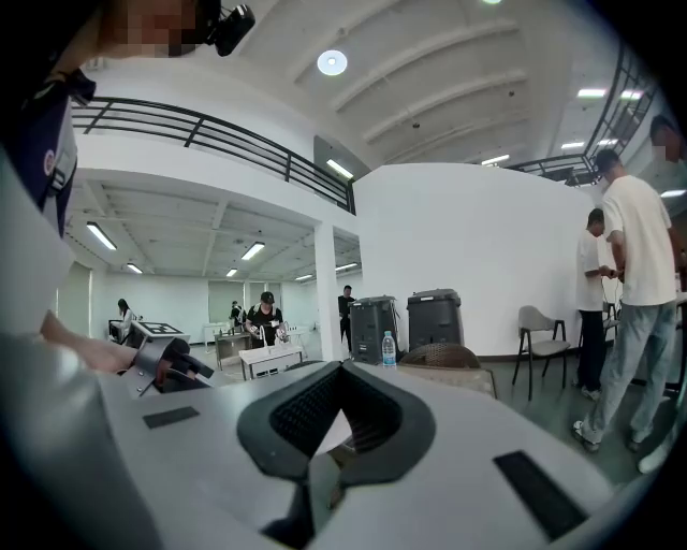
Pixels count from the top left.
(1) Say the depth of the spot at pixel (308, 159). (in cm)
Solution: 249.2 centimetres
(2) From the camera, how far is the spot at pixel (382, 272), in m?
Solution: 2.493 metres
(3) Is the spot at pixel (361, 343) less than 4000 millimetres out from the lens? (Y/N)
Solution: Y
